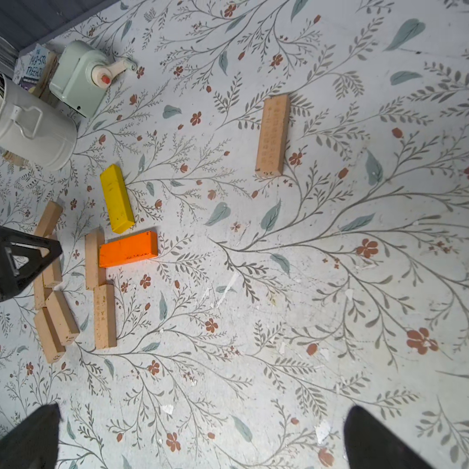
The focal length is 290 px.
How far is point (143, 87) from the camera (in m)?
0.427
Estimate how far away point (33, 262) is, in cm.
31.6
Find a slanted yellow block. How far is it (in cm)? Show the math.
Pixel: (122, 220)
Opposite edges: (108, 167), (124, 230)
Size in the image = sqrt((124 - 108)^2 + (230 - 167)^2) = 65 px
True size ≈ 9.3 cm
Distance = focal length * true size / size in the image = 290 * 9.3 / 65 = 41.5 cm
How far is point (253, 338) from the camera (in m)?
0.289
